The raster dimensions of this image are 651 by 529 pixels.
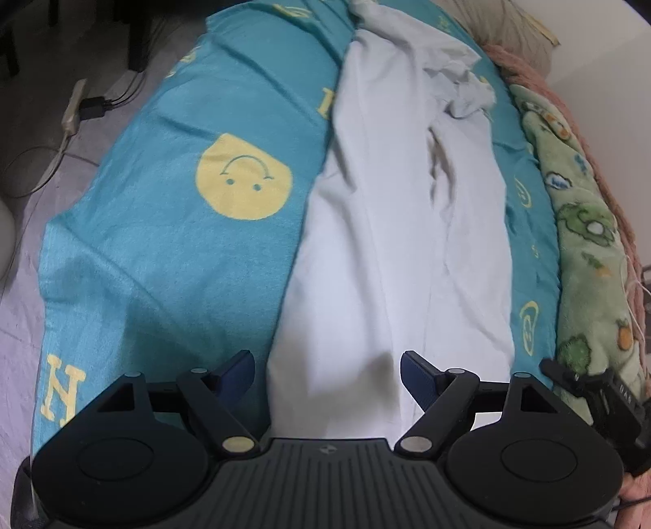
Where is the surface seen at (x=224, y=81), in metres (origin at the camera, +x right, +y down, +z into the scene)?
(-0.096, -0.188, 0.224)

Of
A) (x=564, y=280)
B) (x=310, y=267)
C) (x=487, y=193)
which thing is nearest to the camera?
(x=310, y=267)

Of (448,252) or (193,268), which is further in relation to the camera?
(448,252)

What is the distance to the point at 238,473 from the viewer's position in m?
0.05

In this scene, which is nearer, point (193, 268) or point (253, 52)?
point (193, 268)

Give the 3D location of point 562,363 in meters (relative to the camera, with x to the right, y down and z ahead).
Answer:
(0.395, 0.133, 0.386)

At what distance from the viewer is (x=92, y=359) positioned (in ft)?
0.44

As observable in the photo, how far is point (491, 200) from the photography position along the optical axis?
1.031 ft

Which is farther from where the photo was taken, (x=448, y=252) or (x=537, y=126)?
(x=537, y=126)

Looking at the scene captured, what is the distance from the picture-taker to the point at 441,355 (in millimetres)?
234

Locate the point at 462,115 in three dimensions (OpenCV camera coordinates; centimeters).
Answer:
(18.4, -23.3, 34.1)

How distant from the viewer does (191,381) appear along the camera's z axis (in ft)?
0.29

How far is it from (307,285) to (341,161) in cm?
10.2

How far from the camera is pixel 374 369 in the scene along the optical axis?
19.2cm

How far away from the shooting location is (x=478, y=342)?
0.26 metres

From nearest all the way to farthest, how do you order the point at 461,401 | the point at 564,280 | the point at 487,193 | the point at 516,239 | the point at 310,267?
the point at 461,401, the point at 310,267, the point at 487,193, the point at 516,239, the point at 564,280

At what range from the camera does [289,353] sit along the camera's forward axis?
182 millimetres

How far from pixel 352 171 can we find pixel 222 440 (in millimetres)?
202

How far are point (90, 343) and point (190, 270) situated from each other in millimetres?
80

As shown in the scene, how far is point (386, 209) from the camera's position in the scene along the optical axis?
22.4cm

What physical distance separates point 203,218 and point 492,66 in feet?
3.36

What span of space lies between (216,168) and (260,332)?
120 millimetres

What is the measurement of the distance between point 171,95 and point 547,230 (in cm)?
67.6
